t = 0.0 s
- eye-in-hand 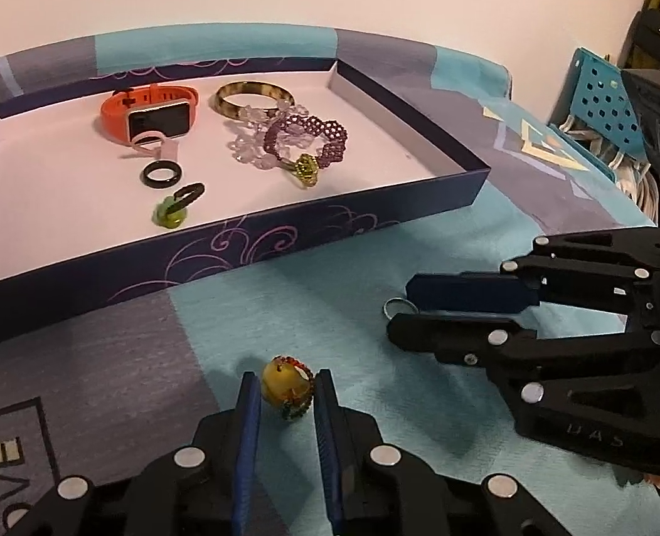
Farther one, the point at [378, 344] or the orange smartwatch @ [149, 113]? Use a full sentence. Depth comparison of the point at [378, 344] and the orange smartwatch @ [149, 113]: the farther is the orange smartwatch @ [149, 113].
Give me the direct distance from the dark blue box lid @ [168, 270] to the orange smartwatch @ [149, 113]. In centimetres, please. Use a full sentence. The actual distance between the dark blue box lid @ [168, 270] and the orange smartwatch @ [149, 113] is close to 12.1 cm.
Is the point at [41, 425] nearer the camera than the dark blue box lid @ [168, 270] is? yes
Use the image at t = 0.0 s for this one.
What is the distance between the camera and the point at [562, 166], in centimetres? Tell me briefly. The point at [562, 166] is at a depth of 37.9 cm.
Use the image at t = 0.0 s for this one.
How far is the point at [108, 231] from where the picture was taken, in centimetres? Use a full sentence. The point at [108, 231] lies at roughly 16.0 cm from the camera.
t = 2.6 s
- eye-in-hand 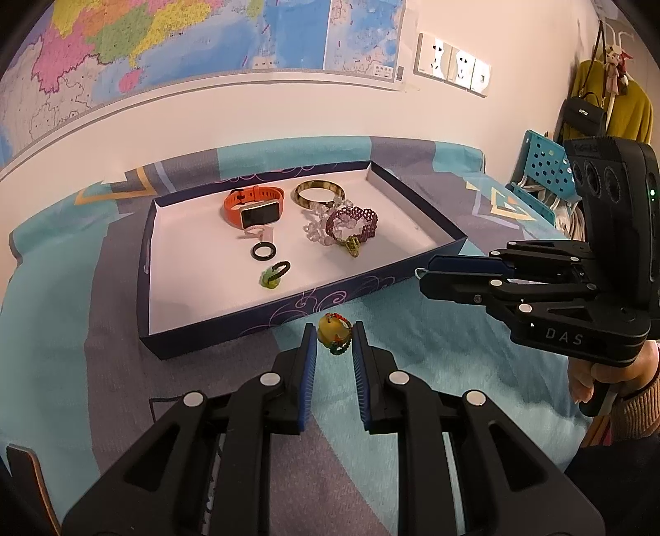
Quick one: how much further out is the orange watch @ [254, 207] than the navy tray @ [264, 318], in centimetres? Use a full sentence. Relative to the camera, the orange watch @ [254, 207] is deeper than the navy tray @ [264, 318] by 7.3 cm.
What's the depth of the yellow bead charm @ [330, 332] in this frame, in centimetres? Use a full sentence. Measured from the camera, the yellow bead charm @ [330, 332] is 12.1 cm away.
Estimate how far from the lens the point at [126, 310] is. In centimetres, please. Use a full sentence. The distance between the camera and the point at [126, 310] comes out to 16.0 cm.
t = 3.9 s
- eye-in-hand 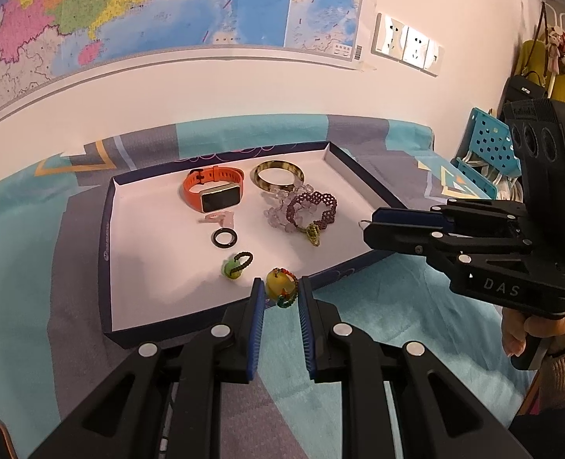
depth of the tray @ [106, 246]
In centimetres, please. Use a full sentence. Looking through the camera, the tray @ [106, 246] is about 16.2 cm away.
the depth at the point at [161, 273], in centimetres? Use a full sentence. Measured from the camera, the point at [161, 273] is 18.1 cm away.
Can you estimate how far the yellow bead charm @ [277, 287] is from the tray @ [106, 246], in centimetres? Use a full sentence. As the crow flies, the tray @ [106, 246] to the yellow bead charm @ [277, 287] is 15.1 cm.
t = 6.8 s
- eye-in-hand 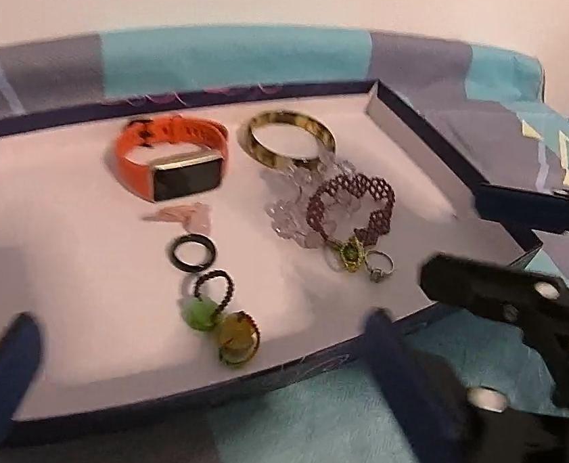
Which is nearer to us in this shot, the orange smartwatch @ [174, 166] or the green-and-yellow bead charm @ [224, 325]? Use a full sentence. Of the orange smartwatch @ [174, 166] and the green-and-yellow bead charm @ [224, 325], the one in front from the camera's view is the green-and-yellow bead charm.
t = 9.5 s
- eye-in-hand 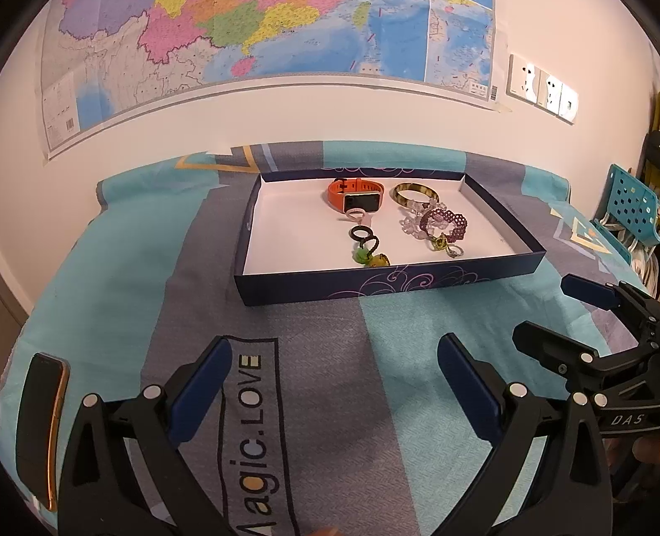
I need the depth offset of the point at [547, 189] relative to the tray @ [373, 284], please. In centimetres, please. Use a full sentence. The front-to-back separation from the tray @ [373, 284] back to the point at [547, 189] is 22.8 cm.
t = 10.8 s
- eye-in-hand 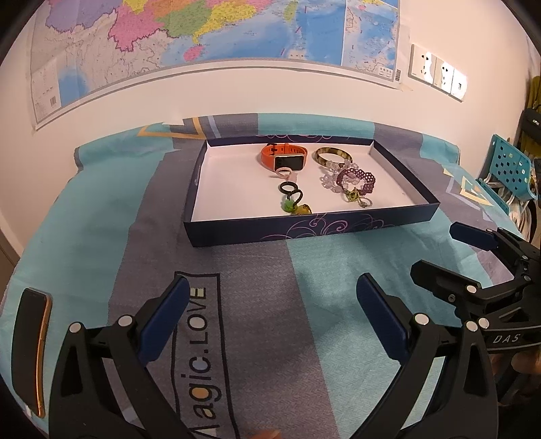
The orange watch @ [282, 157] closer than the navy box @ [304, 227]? no
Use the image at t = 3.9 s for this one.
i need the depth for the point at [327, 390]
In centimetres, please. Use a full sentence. Looking through the camera, the point at [327, 390] is about 13.6 cm away.
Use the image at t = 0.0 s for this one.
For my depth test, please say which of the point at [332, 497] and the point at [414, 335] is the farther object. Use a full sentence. Depth comparison of the point at [332, 497] and the point at [414, 335]: the farther is the point at [414, 335].
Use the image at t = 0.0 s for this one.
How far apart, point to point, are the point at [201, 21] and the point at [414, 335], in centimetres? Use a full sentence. The straight-line distance between the point at [201, 21] and the point at [414, 335] is 34.3 cm.
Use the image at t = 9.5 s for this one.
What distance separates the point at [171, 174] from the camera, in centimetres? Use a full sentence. Along the camera's viewing axis, the point at [171, 174] is 34.1 cm out.
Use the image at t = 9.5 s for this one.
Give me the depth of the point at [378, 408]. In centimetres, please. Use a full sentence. From the lens, the point at [378, 408] is about 13.4 cm away.
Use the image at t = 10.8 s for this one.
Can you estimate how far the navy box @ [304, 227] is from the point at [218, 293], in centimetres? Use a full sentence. Going straight from the point at [218, 293] to the navy box @ [304, 227] covers 9.4 cm.
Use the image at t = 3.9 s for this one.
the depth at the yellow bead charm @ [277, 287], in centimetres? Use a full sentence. The z-distance from the camera to the yellow bead charm @ [277, 287] is 12.3 cm.
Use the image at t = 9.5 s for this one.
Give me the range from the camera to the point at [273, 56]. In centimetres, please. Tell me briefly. The camera depth at the point at [273, 56] is 26.7 cm.
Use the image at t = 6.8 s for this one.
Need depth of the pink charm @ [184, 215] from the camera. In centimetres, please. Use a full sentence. The distance between the lens and the pink charm @ [184, 215] is 21.2 cm.
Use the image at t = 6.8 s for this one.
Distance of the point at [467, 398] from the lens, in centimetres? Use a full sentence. Along the camera's viewing axis, the point at [467, 398] is 7.9 cm out.
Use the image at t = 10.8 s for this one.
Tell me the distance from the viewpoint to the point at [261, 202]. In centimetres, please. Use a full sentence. Seen from the camera, the point at [261, 202] lies at a depth of 23.1 cm.
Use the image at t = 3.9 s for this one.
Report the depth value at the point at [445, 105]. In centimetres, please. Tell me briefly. The depth of the point at [445, 105] is 50.9 cm.
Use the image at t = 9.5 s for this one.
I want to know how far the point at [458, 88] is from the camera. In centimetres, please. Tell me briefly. The depth of the point at [458, 88] is 31.1 cm.
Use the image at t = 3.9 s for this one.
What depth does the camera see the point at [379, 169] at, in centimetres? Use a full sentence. The estimated depth of the point at [379, 169] from the camera is 35.3 cm.
